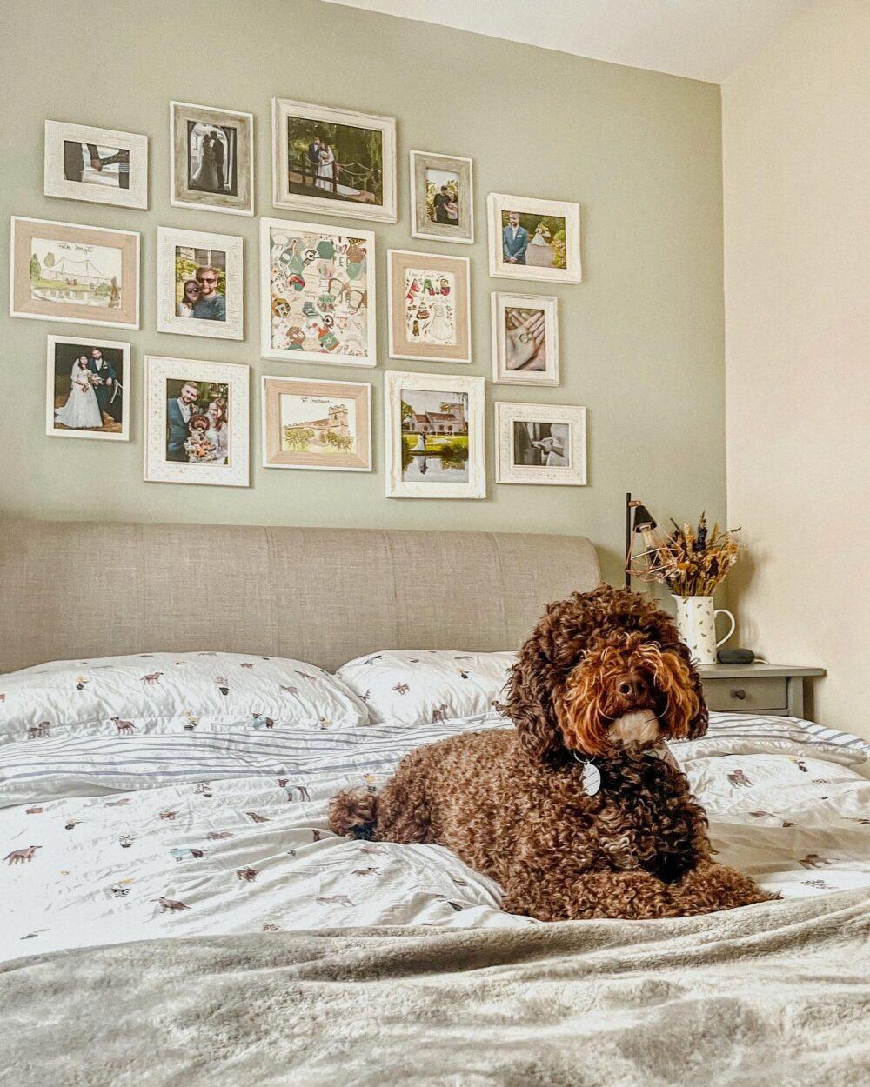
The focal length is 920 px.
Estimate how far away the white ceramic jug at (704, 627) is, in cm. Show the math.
Endpoints: (704, 596), (704, 666)
Real size ≈ 24.8 cm
Size in pixels = 666 - 596 = 70 px
Distance = focal length · real size / size in pixels = 920 · 24.8 / 70 = 325.9 cm
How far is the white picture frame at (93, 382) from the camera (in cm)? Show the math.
Endpoints: (88, 339), (88, 438)
Real size ≈ 30.9 cm
Size in pixels = 438 - 339 = 99 px
Distance = focal length · real size / size in pixels = 920 · 30.9 / 99 = 287.2 cm
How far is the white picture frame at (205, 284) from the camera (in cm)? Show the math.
Endpoints: (200, 231), (200, 337)
Real size ≈ 35.0 cm
Size in pixels = 337 - 231 = 106 px
Distance = focal length · real size / size in pixels = 920 · 35.0 / 106 = 303.8 cm
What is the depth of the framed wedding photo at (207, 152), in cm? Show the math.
Endpoints: (212, 108), (212, 212)
Real size ≈ 34.9 cm
Size in pixels = 212 - 108 = 104 px
Distance = focal length · real size / size in pixels = 920 · 34.9 / 104 = 308.7 cm
